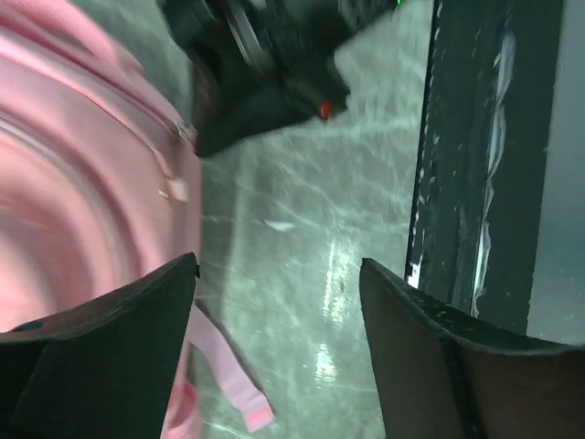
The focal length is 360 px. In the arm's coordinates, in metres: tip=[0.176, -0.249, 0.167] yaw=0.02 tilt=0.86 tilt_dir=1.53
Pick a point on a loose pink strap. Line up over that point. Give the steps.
Loose pink strap: at (228, 380)
Going straight down, the gripper lands at: (274, 237)
Gap right in the image ≈ -0.039 m
Gap up in the image ≈ -0.125 m
Image right, in the arm's axes = (cos(yaw), sin(yaw)) = (cos(0.02), sin(0.02)) = (1.000, 0.020)
Image up, in the arm's axes = (-sin(yaw), cos(yaw)) = (-0.020, 1.000)
Move = gap right × image right + gap up × image up = -0.039 × (1.000, 0.020) + (-0.125) × (-0.020, 1.000) = (-0.036, -0.126) m
New position = tip + move = (0.176, -0.249) + (-0.036, -0.126) = (0.140, -0.375) m
Distance to move = √((-0.036)² + (-0.126)²) = 0.131 m
Lined up before moving (within 0.02 m)? 0.131 ≥ 0.02, so no
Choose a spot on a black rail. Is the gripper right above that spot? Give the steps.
Black rail: at (475, 165)
Going straight down, the gripper lands at: (274, 237)
Gap right in the image ≈ 0.178 m
Gap up in the image ≈ 0.065 m
Image right, in the arm's axes = (cos(yaw), sin(yaw)) = (cos(0.02), sin(0.02)) = (1.000, 0.020)
Image up, in the arm's axes = (-sin(yaw), cos(yaw)) = (-0.020, 1.000)
Move = gap right × image right + gap up × image up = 0.178 × (1.000, 0.020) + 0.065 × (-0.020, 1.000) = (0.177, 0.069) m
New position = tip + move = (0.176, -0.249) + (0.177, 0.069) = (0.353, -0.180) m
Distance to move = √(0.177² + 0.069²) = 0.190 m
Lined up (within 0.02 m)? 0.190 ≥ 0.02, so no
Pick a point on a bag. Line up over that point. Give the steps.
Bag: at (73, 183)
Going straight down, the gripper lands at: (274, 237)
Gap right in the image ≈ -0.092 m
Gap up in the image ≈ 0.034 m
Image right, in the arm's axes = (cos(yaw), sin(yaw)) = (cos(0.02), sin(0.02)) = (1.000, 0.020)
Image up, in the arm's axes = (-sin(yaw), cos(yaw)) = (-0.020, 1.000)
Move = gap right × image right + gap up × image up = -0.092 × (1.000, 0.020) + 0.034 × (-0.020, 1.000) = (-0.093, 0.032) m
New position = tip + move = (0.176, -0.249) + (-0.093, 0.032) = (0.083, -0.217) m
Distance to move = √((-0.093)² + 0.032²) = 0.098 m
Lined up before moving (within 0.02 m)? 0.098 ≥ 0.02, so no
